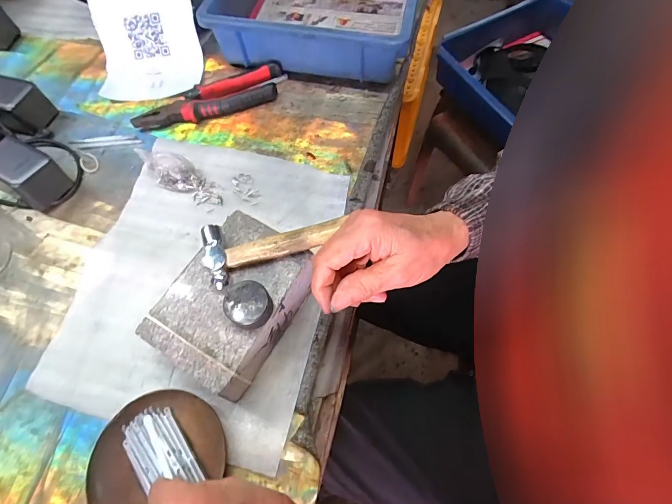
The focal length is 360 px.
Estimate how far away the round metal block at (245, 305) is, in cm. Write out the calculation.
Edge pixels: (222, 305), (273, 305)
Physical size across the line of sight ~ 4.3 cm
Size in pixels = 273 - 222 = 51 px
Distance = focal length * physical size / size in pixels = 360 * 4.3 / 51 = 30.4 cm
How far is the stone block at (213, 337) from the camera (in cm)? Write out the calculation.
Edge pixels: (273, 229), (174, 364)
Physical size across the line of sight ~ 16.4 cm
Size in pixels = sqrt((273 - 174)**2 + (364 - 229)**2) = 167 px
Distance = focal length * physical size / size in pixels = 360 * 16.4 / 167 = 35.4 cm
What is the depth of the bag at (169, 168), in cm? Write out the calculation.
Edge pixels: (134, 149), (204, 182)
Physical size across the line of sight ~ 9.6 cm
Size in pixels = sqrt((204 - 134)**2 + (182 - 149)**2) = 77 px
Distance = focal length * physical size / size in pixels = 360 * 9.6 / 77 = 44.9 cm
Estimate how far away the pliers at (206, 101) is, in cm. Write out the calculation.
Edge pixels: (132, 124), (282, 73)
Physical size across the line of sight ~ 22.6 cm
Size in pixels = sqrt((282 - 132)**2 + (124 - 73)**2) = 158 px
Distance = focal length * physical size / size in pixels = 360 * 22.6 / 158 = 51.5 cm
